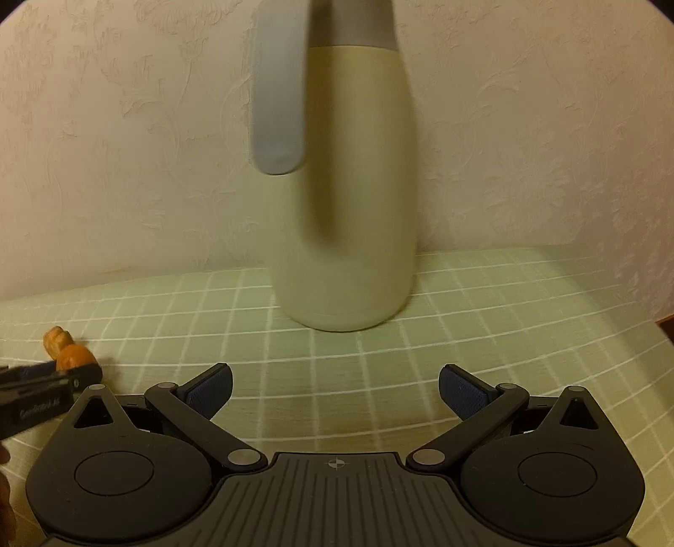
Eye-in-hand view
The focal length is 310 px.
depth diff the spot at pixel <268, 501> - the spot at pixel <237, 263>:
-13.2 inches
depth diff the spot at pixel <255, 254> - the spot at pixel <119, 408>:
12.2 inches
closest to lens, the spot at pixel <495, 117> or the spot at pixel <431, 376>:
The spot at pixel <431, 376>
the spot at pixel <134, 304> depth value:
12.3 inches
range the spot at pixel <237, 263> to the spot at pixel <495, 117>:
14.3 inches
